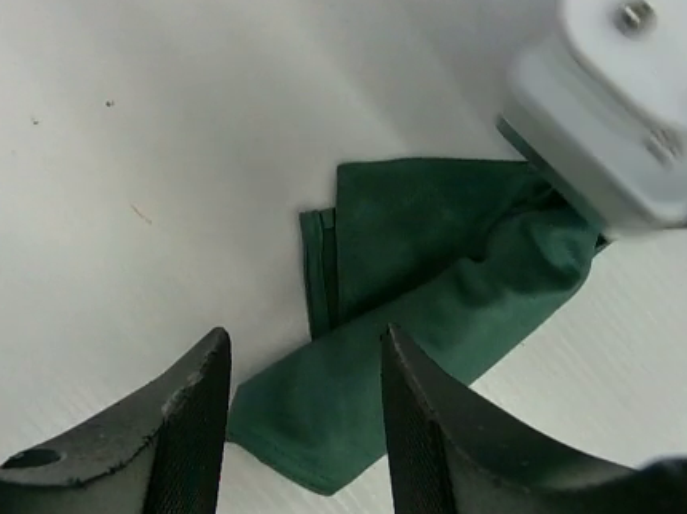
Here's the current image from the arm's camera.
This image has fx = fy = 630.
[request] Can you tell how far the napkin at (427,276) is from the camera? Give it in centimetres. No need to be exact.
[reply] That's 26 cm.
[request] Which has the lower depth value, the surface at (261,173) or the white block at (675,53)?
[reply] That's the white block at (675,53).
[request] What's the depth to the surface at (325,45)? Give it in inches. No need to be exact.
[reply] Maybe 11 in.
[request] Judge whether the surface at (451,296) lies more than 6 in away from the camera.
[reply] Yep
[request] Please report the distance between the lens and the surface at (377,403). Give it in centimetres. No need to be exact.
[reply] It's roughly 23 cm from the lens.
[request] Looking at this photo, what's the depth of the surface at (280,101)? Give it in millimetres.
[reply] The depth is 260 mm.
